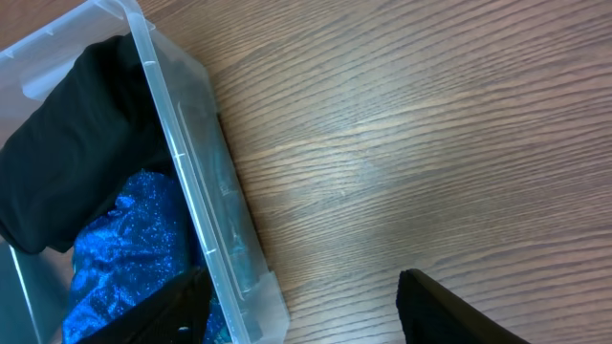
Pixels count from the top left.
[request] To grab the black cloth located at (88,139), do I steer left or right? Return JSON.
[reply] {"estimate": "left"}
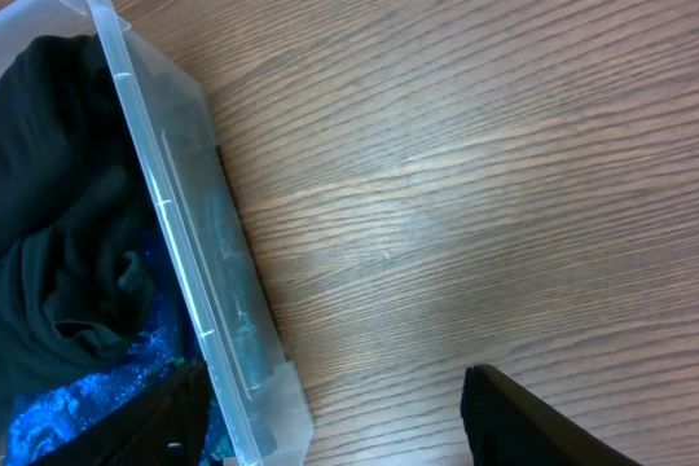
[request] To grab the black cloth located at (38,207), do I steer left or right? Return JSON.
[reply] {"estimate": "left"}
